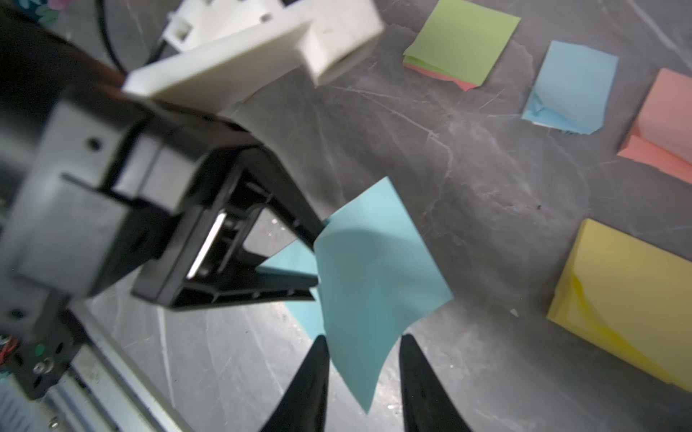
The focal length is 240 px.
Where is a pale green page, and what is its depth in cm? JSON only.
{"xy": [465, 35], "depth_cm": 21.9}
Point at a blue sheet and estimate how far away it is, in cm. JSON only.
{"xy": [568, 98], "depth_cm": 18.7}
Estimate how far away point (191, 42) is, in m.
0.088
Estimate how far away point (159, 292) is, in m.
0.088
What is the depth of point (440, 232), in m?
0.201
